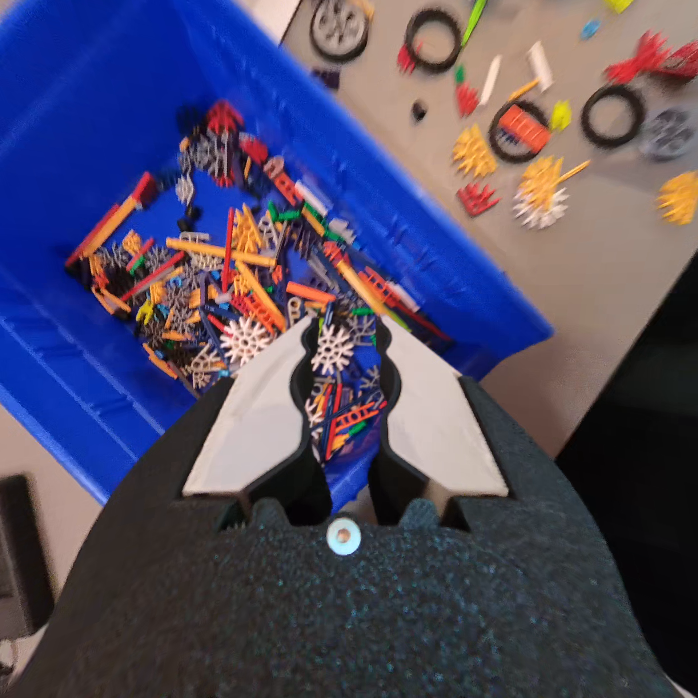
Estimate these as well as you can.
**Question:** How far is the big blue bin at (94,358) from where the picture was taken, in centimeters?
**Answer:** ~19.2 centimeters.

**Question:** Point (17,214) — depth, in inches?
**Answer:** ~7.4 inches.

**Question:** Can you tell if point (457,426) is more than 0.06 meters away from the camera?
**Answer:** Yes.

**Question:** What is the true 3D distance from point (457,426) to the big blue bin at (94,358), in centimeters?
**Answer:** ~22.8 centimeters.

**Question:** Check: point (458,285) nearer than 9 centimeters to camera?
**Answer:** No.

